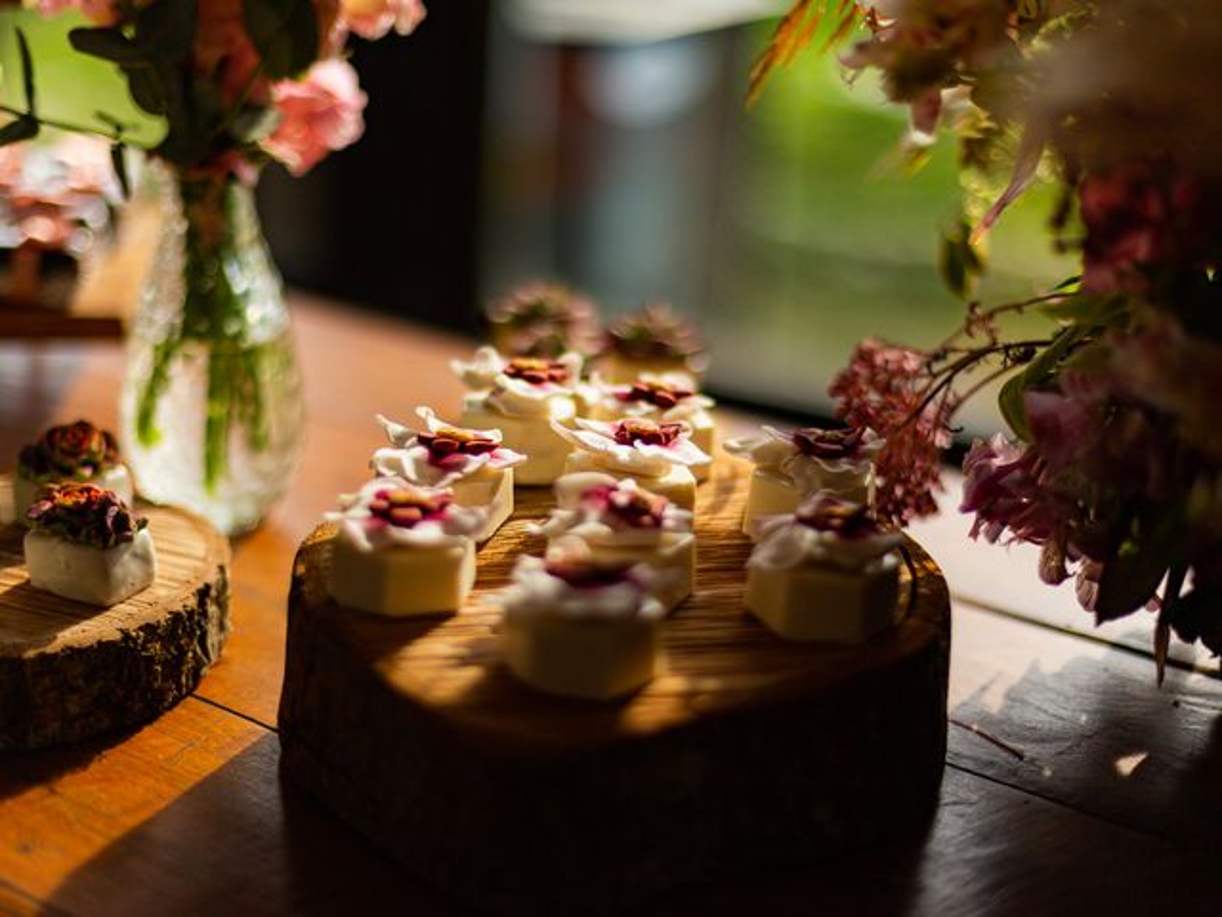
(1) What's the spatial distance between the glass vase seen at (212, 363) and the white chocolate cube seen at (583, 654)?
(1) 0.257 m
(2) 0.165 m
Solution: 1
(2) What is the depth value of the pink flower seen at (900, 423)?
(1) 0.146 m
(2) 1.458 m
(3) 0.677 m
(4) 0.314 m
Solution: 3
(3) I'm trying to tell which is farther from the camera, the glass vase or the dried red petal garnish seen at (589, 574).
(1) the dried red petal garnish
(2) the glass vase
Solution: 2
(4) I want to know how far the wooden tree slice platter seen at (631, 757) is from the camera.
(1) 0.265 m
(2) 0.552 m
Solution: 2
